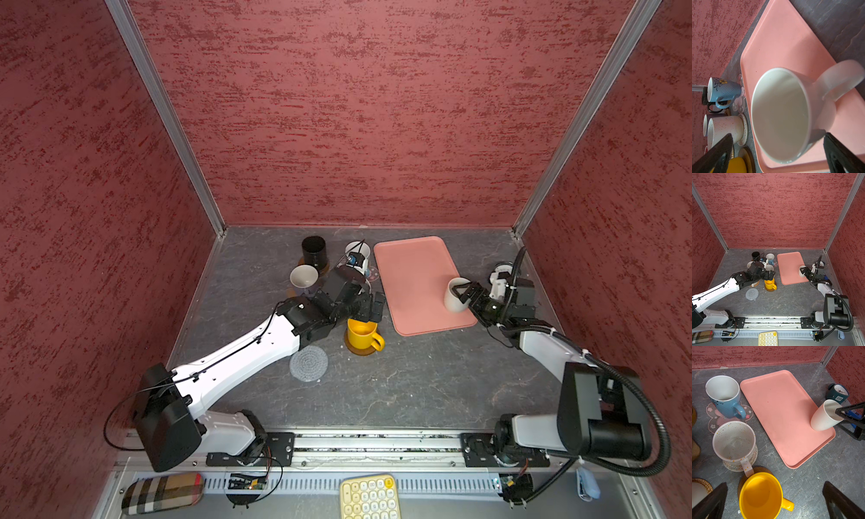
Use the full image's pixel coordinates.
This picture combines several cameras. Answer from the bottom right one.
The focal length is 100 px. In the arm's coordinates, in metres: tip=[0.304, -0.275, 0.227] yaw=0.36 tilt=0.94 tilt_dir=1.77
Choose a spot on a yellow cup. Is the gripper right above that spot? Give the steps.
Yellow cup: at (759, 495)
Going straight down, the gripper lands at: (758, 484)
Error right in the image: about 0.003 m
Error up in the image: about -0.025 m
Image right, in the arm's axes = (cos(yaw), sin(yaw)) = (cos(0.36), sin(0.36)) = (0.936, 0.352)
Image up, in the arm's axes = (-sin(yaw), cos(yaw)) = (-0.352, 0.936)
Move = error right * image right + error up * image up = 0.003 * (0.936, 0.352) + (-0.025) * (-0.352, 0.936) = (0.012, -0.022) m
New position = tip + move = (0.304, -0.275) + (0.012, -0.022) = (0.316, -0.297) m
Distance to move = sqrt(0.012^2 + (-0.022)^2) = 0.025 m
Lined up (within 0.02 m)? 0.025 >= 0.02, so no
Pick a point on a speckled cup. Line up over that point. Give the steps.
Speckled cup: at (733, 442)
Going straight down, the gripper lands at: (758, 484)
Error right in the image: about -0.082 m
Error up in the image: about 0.110 m
Image right, in the arm's axes = (cos(yaw), sin(yaw)) = (cos(0.36), sin(0.36)) = (0.936, 0.352)
Image up, in the arm's axes = (-sin(yaw), cos(yaw)) = (-0.352, 0.936)
Move = error right * image right + error up * image up = -0.082 * (0.936, 0.352) + 0.110 * (-0.352, 0.936) = (-0.115, 0.074) m
New position = tip + move = (0.304, -0.275) + (-0.115, 0.074) = (0.189, -0.201) m
Distance to move = sqrt((-0.115)^2 + 0.074^2) = 0.137 m
Lined up already (within 0.02 m)? 0.137 >= 0.02, so no
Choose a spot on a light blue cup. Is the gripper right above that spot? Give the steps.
Light blue cup: at (724, 396)
Going straight down, the gripper lands at: (758, 484)
Error right in the image: about -0.127 m
Error up in the image: about 0.236 m
Image right, in the arm's axes = (cos(yaw), sin(yaw)) = (cos(0.36), sin(0.36)) = (0.936, 0.352)
Image up, in the arm's axes = (-sin(yaw), cos(yaw)) = (-0.352, 0.936)
Move = error right * image right + error up * image up = -0.127 * (0.936, 0.352) + 0.236 * (-0.352, 0.936) = (-0.202, 0.176) m
New position = tip + move = (0.304, -0.275) + (-0.202, 0.176) = (0.102, -0.099) m
Distance to move = sqrt((-0.202)^2 + 0.176^2) = 0.268 m
Lined up (within 0.02 m)? 0.268 >= 0.02, so no
